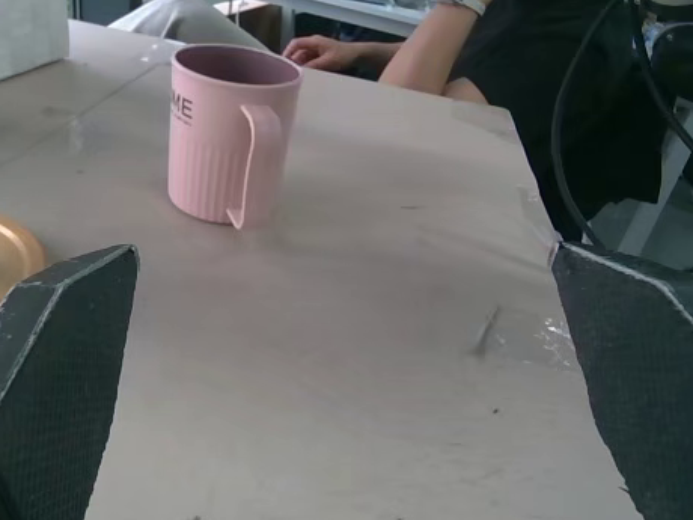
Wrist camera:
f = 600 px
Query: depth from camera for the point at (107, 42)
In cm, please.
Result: ~66.5 cm
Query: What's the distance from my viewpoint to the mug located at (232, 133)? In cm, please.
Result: ~33.1 cm
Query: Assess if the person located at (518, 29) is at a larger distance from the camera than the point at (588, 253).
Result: Yep
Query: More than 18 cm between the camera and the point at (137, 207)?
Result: Yep
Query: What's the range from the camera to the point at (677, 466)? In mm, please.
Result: ~74 mm
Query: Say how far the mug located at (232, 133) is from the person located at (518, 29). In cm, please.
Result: ~63.5 cm
